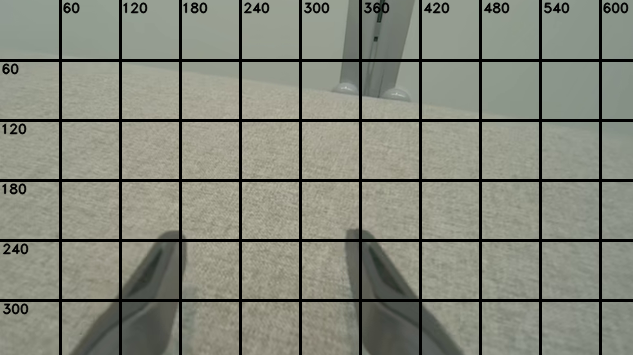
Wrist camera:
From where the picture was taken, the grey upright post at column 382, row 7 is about 48.8 cm away.
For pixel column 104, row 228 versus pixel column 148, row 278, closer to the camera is pixel column 148, row 278.
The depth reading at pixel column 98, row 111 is 20.1 cm.
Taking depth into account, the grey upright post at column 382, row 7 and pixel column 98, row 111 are 37.7 cm apart.
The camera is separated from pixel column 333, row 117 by 21.1 cm.
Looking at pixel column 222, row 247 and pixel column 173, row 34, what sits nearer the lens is pixel column 222, row 247.
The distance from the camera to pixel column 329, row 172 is 16.8 cm.
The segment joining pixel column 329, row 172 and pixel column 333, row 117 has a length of 5.2 cm.
